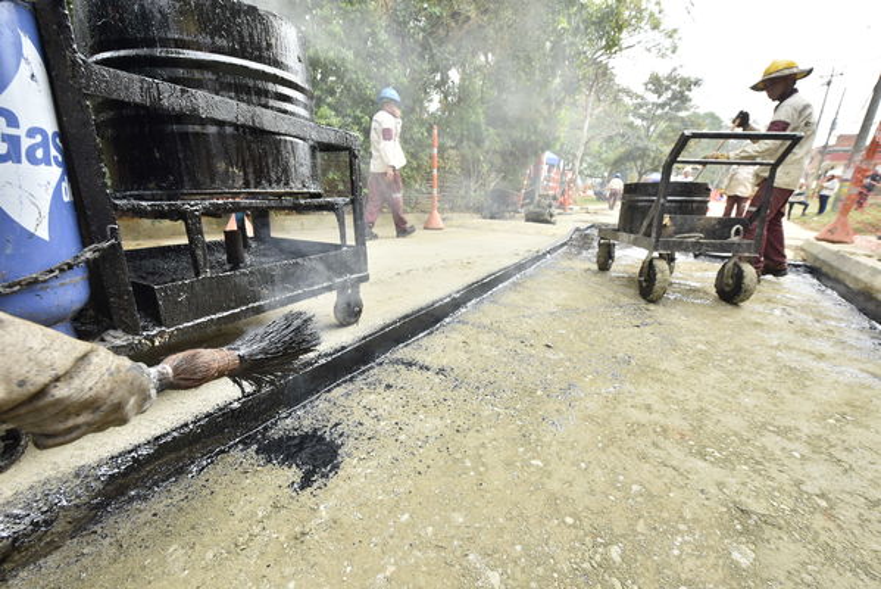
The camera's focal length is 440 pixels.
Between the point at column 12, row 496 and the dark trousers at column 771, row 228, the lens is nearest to the point at column 12, row 496.
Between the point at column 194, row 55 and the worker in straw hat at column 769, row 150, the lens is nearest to the point at column 194, row 55.
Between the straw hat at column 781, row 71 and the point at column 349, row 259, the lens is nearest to the point at column 349, row 259.
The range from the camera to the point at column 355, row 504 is 1.3 m.
